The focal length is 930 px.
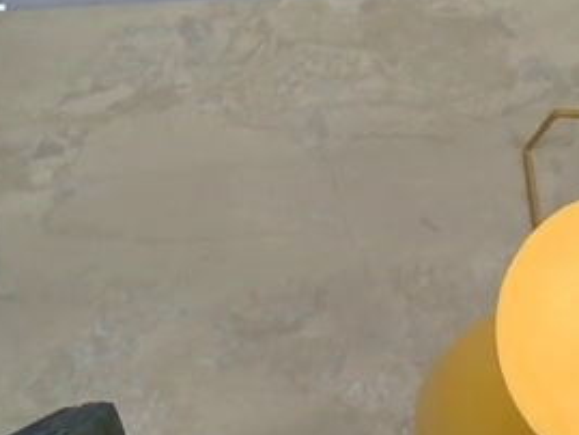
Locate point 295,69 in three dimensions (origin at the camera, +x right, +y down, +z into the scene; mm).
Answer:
(7, -99, 643)

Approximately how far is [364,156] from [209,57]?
0.12 metres

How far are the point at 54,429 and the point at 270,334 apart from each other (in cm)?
43.6

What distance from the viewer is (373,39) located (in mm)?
658

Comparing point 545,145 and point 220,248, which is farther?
point 545,145

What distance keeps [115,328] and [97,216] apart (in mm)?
73

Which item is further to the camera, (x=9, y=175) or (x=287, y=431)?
(x=9, y=175)

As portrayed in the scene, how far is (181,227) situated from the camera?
589 millimetres

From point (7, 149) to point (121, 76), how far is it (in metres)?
0.09

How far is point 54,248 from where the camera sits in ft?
1.90

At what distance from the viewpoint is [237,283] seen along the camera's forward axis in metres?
0.57

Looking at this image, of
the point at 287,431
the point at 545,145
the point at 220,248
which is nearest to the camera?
the point at 287,431

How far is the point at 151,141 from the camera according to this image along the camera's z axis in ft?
2.01

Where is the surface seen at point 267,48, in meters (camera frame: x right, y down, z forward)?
(-0.012, -0.114, 0.649)

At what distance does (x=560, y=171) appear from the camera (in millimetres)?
624

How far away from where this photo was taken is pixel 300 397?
1.794ft

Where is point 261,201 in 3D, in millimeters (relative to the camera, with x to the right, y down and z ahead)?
(-16, -10, 600)

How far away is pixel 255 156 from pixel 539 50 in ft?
0.74

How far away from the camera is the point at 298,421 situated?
541 millimetres

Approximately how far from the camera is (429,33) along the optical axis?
0.66 metres

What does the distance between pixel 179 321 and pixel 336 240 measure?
11.0 centimetres

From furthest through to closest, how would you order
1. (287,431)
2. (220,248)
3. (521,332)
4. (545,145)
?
(545,145)
(220,248)
(287,431)
(521,332)
